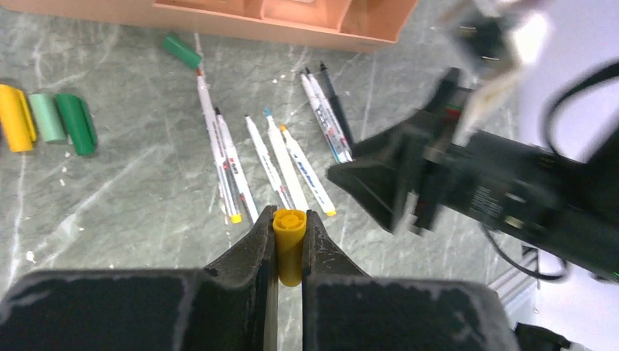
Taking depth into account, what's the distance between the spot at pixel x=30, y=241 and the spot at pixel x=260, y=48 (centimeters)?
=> 23.4 centimeters
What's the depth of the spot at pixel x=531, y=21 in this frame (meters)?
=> 0.146 meters
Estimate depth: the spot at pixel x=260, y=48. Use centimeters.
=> 29.7 centimeters
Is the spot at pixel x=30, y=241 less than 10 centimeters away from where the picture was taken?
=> Nope
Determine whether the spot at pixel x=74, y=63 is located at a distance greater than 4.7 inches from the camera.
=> Yep
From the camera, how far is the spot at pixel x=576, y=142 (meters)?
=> 0.586 meters
